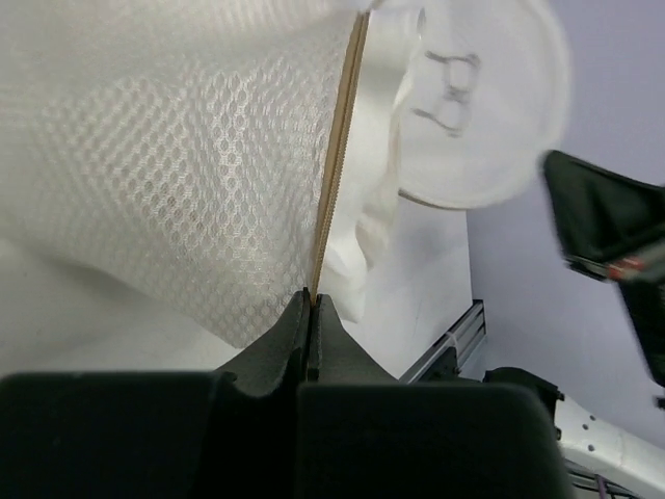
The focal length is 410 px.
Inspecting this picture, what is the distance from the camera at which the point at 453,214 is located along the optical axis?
2.180ft

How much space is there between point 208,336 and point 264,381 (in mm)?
210

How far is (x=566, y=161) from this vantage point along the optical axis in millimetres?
282

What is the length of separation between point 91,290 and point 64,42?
116mm

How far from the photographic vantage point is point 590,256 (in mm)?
286

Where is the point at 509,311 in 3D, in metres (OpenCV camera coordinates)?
(0.338, 0.112, 0.767)

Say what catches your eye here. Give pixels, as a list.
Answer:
- bra (379,213)

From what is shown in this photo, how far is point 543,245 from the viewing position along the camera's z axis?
2.323ft

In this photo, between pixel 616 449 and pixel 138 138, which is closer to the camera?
pixel 138 138

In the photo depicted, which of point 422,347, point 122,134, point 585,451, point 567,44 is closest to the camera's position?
point 122,134

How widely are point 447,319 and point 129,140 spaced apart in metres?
0.566

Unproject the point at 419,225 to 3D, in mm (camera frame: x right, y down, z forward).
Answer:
(120, -37, 552)

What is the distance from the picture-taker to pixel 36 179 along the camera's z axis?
16.6cm

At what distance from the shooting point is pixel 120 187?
0.163 meters

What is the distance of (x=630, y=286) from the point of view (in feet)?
0.927

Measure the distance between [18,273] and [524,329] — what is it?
776 millimetres

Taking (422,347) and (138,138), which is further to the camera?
(422,347)

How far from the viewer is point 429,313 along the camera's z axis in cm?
57.8
